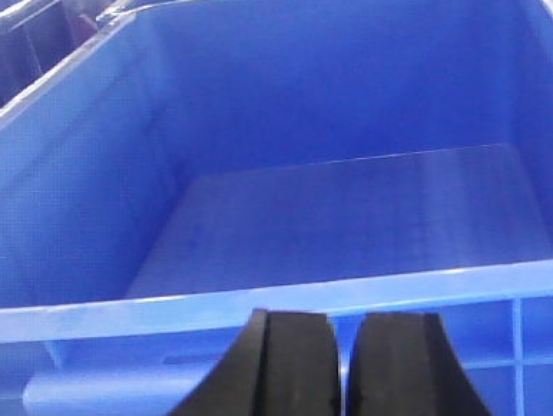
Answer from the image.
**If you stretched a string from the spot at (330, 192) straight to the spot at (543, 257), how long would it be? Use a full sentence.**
In the real scene, the spot at (330, 192) and the spot at (543, 257) are separated by 0.19 metres, point to point.

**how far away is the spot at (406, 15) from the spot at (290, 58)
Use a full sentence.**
The estimated distance from the spot at (406, 15) to the spot at (290, 58) is 0.10 metres.

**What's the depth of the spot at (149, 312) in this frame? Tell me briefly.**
The depth of the spot at (149, 312) is 0.21 metres.

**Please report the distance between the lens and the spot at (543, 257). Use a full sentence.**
From the lens, the spot at (543, 257) is about 0.44 metres away.

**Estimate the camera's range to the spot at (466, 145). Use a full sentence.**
Seen from the camera, the spot at (466, 145) lies at a depth of 0.60 metres.

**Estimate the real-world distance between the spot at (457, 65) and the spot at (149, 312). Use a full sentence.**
Taking depth into account, the spot at (457, 65) and the spot at (149, 312) are 0.43 metres apart.

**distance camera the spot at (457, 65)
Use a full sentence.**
Measured from the camera, the spot at (457, 65) is 0.57 metres away.

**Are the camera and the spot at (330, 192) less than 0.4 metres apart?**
no

